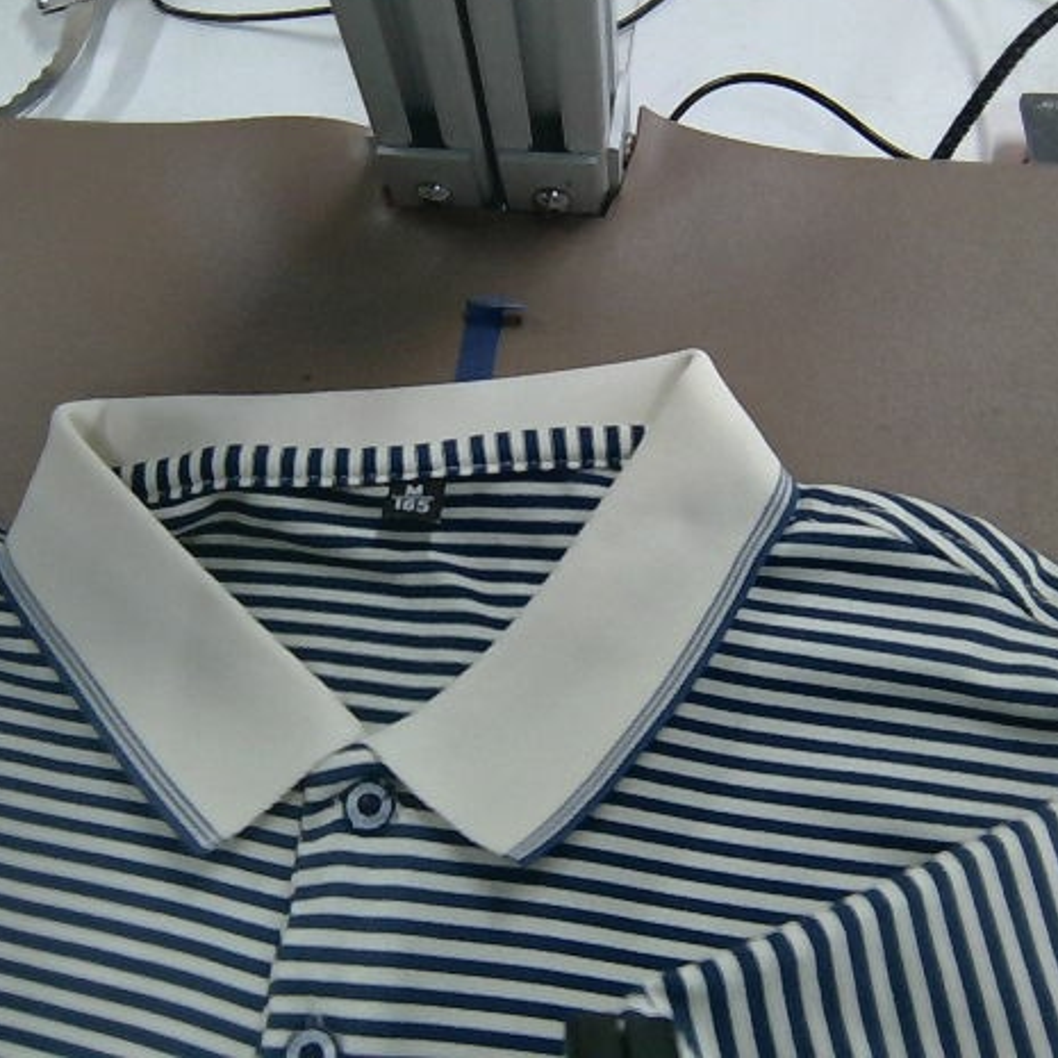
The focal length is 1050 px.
<question>Pick the shirt at (x=460, y=717) as your reference: is the collar to the left or to the right in the frame?</question>
<answer>Left</answer>
<question>To land on the small black tag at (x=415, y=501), should the collar move up or down on screen?</question>
<answer>Up</answer>
<question>quick one: does the small black tag move right or left to get to the collar?</question>
<answer>Left</answer>
<question>Using the shirt at (x=460, y=717) as the origin, is the small black tag up or down along the image's vertical axis?</question>
<answer>Up</answer>
